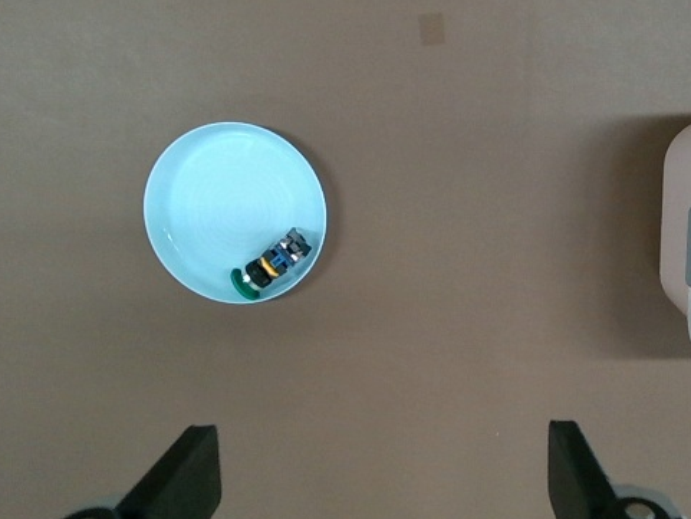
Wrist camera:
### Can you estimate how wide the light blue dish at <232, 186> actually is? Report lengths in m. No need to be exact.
0.19

